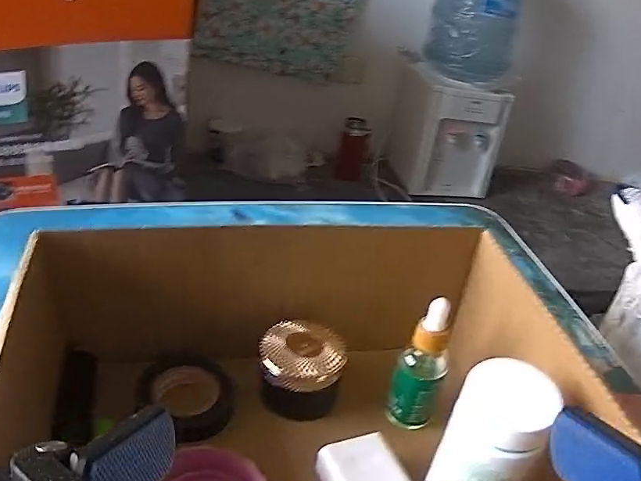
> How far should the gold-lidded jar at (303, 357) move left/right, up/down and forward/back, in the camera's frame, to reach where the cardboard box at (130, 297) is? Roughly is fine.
12 centimeters to the left, 4 centimeters up, 0 centimeters back.
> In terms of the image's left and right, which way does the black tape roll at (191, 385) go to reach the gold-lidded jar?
Right.
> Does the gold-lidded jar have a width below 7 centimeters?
Yes.
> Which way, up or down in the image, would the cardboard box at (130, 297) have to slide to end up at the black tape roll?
Down.
